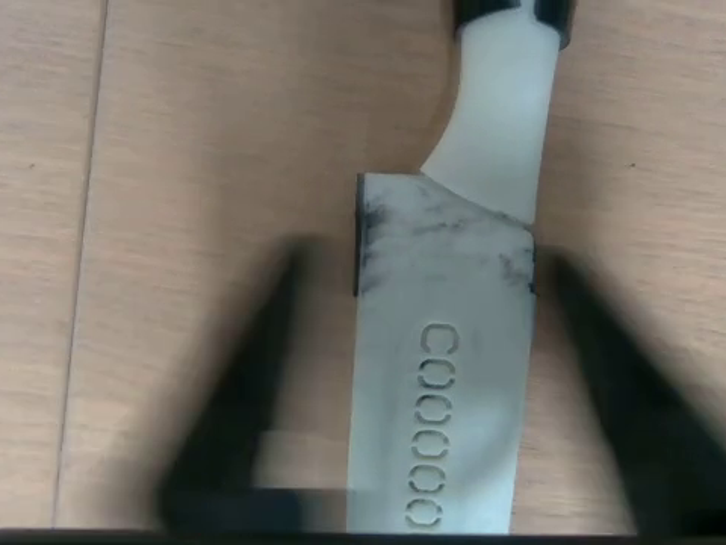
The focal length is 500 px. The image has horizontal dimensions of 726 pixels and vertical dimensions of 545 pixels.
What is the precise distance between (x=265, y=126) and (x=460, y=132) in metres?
0.05

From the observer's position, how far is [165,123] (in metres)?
0.13

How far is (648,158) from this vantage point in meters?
0.13

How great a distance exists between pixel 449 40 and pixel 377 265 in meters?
0.07

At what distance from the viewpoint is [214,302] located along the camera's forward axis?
5.32 inches

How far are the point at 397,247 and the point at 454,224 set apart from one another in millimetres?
15

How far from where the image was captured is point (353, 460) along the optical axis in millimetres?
122

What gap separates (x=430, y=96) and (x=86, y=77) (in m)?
0.09

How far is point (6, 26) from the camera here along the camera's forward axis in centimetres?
13.3

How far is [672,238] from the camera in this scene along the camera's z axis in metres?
0.13

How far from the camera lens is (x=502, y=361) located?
0.12 meters

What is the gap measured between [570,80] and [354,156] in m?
0.06

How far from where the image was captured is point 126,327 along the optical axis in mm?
135

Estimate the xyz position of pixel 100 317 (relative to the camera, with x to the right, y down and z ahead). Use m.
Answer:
(-0.070, 0.012, 0.135)

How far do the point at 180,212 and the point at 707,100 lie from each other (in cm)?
14.9

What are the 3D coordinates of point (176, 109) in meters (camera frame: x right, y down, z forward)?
(-0.050, -0.043, 0.134)

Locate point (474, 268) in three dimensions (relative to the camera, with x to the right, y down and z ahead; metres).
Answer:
(0.026, -0.001, 0.117)

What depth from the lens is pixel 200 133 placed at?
0.13 meters
